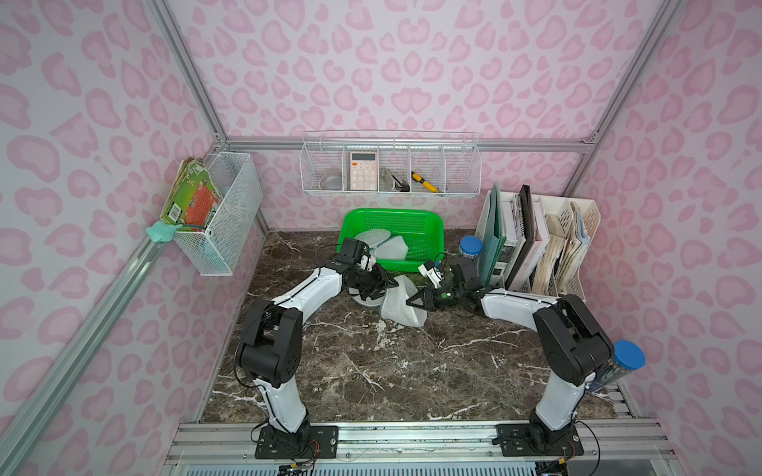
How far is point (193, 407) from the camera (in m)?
0.837
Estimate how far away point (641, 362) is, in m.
0.674
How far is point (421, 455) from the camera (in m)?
0.735
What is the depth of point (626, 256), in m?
0.888
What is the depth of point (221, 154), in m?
0.900
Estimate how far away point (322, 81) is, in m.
0.847
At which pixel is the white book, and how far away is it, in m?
(532, 261), 0.902 m
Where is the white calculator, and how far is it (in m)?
(364, 173), 0.969 m
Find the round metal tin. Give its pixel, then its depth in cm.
(332, 183), 97.4 cm
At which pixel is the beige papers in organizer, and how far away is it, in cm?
(562, 253), 88.7 cm
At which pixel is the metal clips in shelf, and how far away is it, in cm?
(403, 186), 93.0 cm
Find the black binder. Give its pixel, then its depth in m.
(525, 199), 0.875 m
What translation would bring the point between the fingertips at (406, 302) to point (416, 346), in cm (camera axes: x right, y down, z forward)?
2.9, 14.0, 2.2
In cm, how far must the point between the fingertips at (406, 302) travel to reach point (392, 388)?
24.2
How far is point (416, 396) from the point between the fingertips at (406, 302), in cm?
25.9
